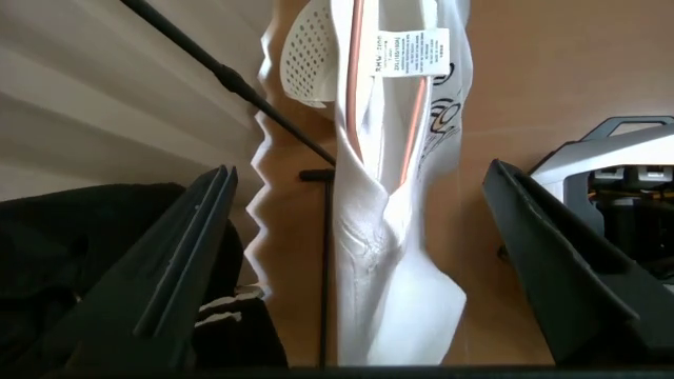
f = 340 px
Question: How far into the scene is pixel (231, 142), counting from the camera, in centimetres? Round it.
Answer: Estimated at 125 cm.

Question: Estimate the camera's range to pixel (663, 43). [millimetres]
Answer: Maybe 1070 mm.

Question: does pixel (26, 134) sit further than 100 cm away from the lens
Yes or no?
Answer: No

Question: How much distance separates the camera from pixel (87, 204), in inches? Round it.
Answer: About 19 in from the camera.

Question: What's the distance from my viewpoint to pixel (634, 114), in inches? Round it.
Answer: About 42 in from the camera.

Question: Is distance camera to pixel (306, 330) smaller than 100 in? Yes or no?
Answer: Yes

